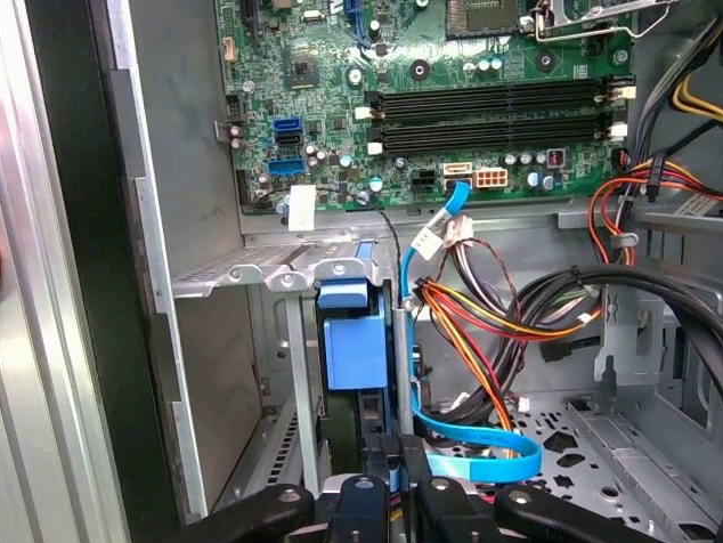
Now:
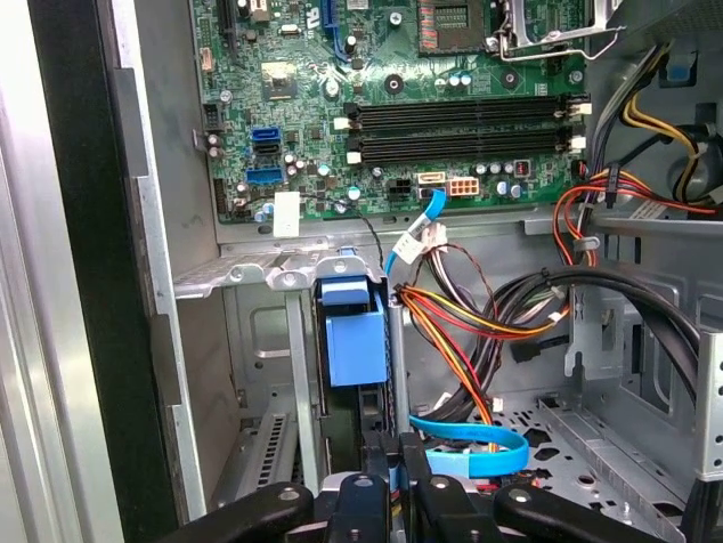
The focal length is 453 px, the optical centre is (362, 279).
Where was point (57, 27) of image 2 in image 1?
[53, 30]
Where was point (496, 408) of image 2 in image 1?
[522, 408]
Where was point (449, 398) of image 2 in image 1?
[467, 398]
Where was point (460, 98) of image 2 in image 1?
[490, 83]
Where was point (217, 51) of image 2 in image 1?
[240, 41]
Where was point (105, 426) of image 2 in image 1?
[103, 417]
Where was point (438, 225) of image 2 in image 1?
[464, 218]
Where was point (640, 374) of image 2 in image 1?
[682, 380]
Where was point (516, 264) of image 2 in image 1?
[547, 259]
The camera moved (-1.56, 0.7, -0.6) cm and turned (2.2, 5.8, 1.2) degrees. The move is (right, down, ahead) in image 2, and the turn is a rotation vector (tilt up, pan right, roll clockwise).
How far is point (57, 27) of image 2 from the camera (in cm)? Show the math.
Same point in image 1: (53, 30)
Lens distortion: small
Corrected for the turn = (53, 30) rotated by (-2.2, -5.8, -1.2) degrees = (-17, 41)
Shift in x = -17 - 57 = -74 px
Pixels from centre = -17 - 362 = -379 px
Depth = (focal length · move right - pixels from centre · move ahead) / shift = (453 · (-1.56) - (-379) · (-0.6)) / (-74) = (-706.68 - 227.4) / (-74) = -934.08 / (-74) = 12.6 cm
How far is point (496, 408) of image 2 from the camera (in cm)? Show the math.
Same point in image 1: (522, 408)
Lens distortion: small
Corrected for the turn = (522, 408) rotated by (-2.2, -5.8, -1.2) degrees = (476, 420)
Shift in x = 476 - 496 = -20 px
Pixels from centre = 476 - 362 = 114 px
Depth = (focal length · move right - pixels from centre · move ahead) / shift = (453 · (-1.56) - 114 · (-0.6)) / (-20) = (-706.68 - (-68.4)) / (-20) = -638.28 / (-20) = 31.9 cm
